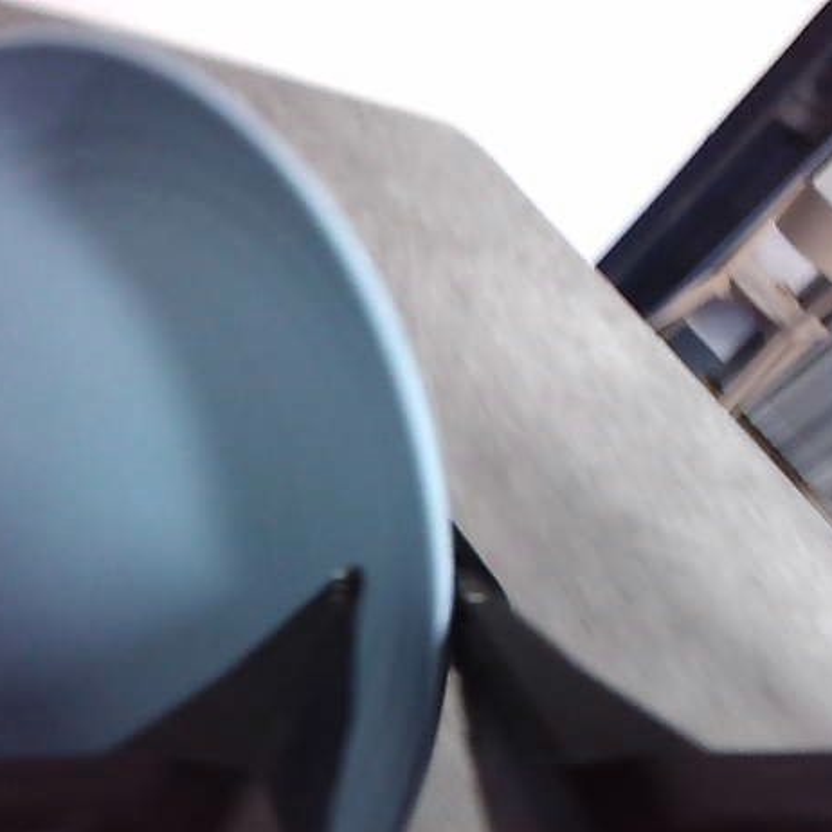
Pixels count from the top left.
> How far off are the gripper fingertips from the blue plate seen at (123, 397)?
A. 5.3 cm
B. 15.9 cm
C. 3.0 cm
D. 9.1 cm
D. 9.1 cm
